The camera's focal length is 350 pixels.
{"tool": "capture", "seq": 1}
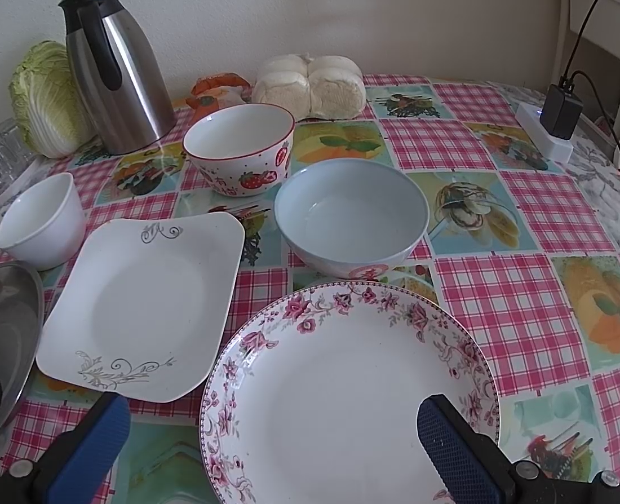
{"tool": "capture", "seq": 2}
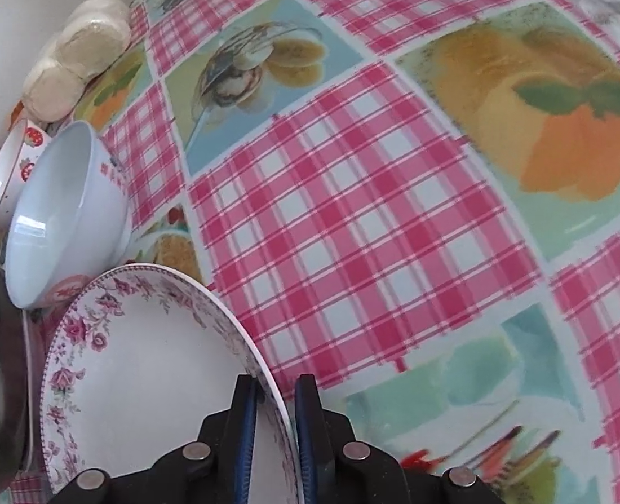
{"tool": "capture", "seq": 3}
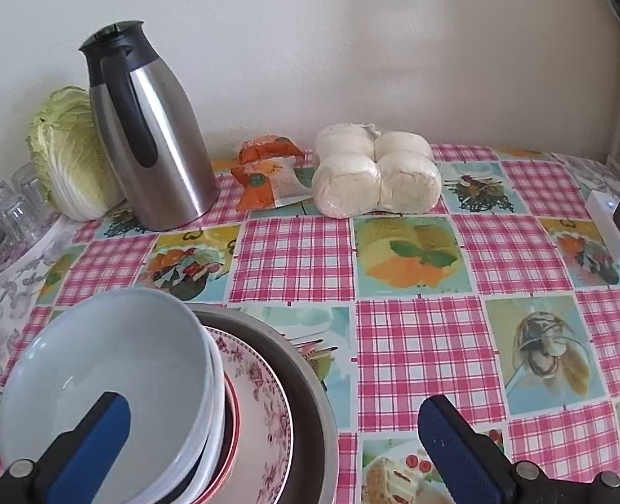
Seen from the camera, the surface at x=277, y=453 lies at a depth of 18.4 cm.
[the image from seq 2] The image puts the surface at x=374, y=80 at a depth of 15.0 cm.
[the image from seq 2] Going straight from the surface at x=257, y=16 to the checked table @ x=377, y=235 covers 18.7 cm.
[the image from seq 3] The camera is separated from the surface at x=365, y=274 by 33.7 cm.
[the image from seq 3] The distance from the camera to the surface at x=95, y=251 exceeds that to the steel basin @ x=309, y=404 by 22.1 cm.
